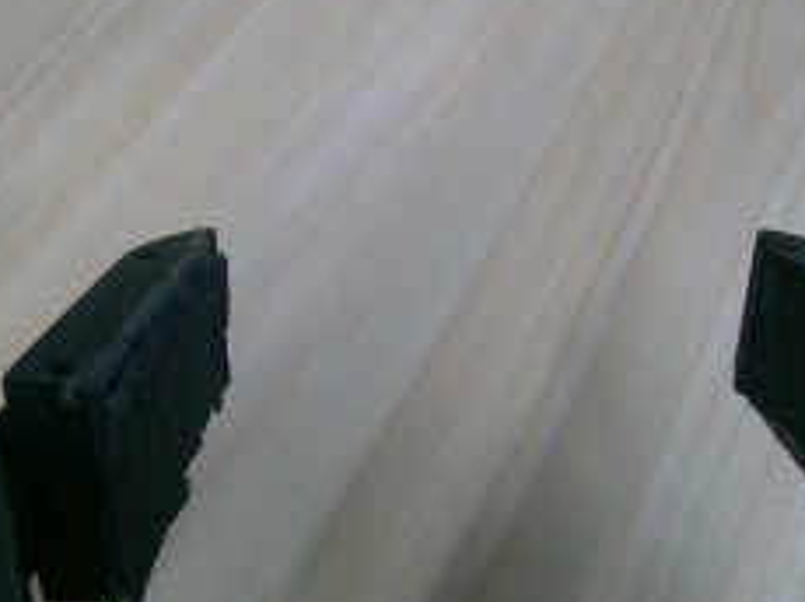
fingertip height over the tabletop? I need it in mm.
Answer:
38
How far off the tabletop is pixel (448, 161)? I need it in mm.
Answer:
0
